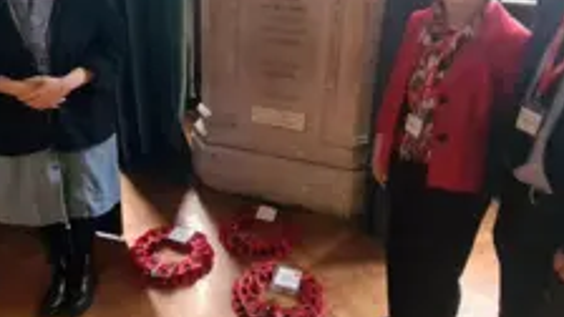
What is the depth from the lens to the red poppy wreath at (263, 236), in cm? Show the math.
Edges: (219, 236), (297, 236)
True size parallel to the image plane ~ 35.2 cm
Apparent size = 297 - 219 = 78 px
Focal length ~ 590 px
Depth = focal length * true size / apparent size = 590 * 35.2 / 78 = 266.3 cm
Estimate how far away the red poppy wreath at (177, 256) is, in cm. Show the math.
Edges: (129, 255), (215, 255)
True size parallel to the image plane ~ 36.3 cm
Apparent size = 215 - 129 = 86 px
Depth = focal length * true size / apparent size = 590 * 36.3 / 86 = 249.0 cm
